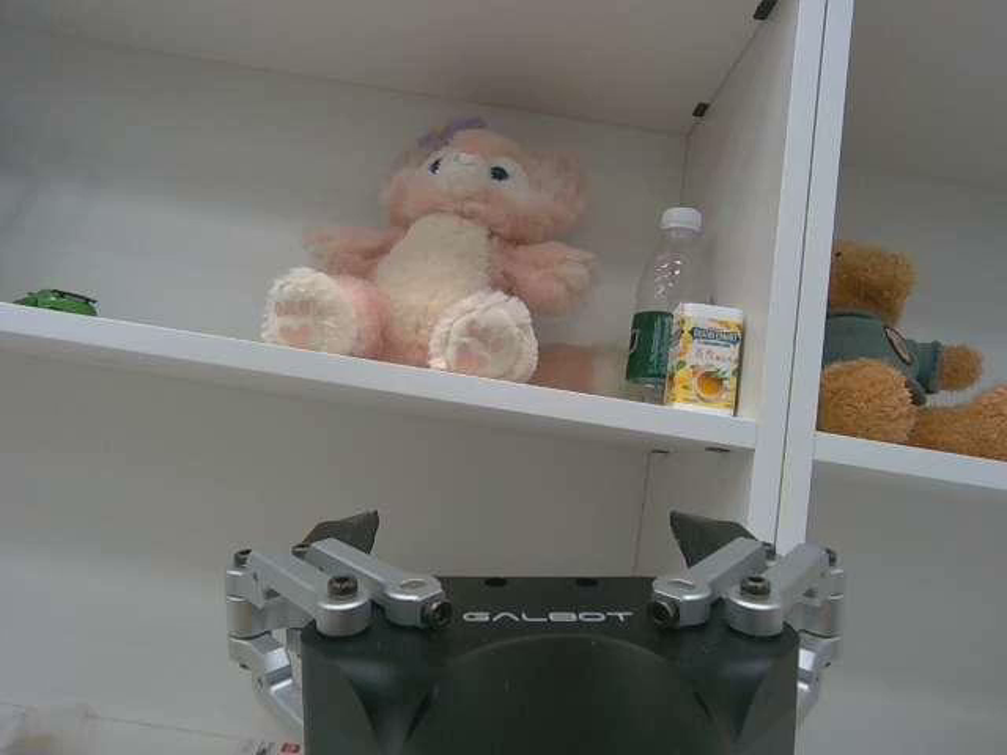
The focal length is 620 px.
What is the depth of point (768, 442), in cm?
38.9
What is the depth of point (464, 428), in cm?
61.6
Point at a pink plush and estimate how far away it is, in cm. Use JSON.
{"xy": [438, 290], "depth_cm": 48.7}
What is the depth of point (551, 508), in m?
0.613
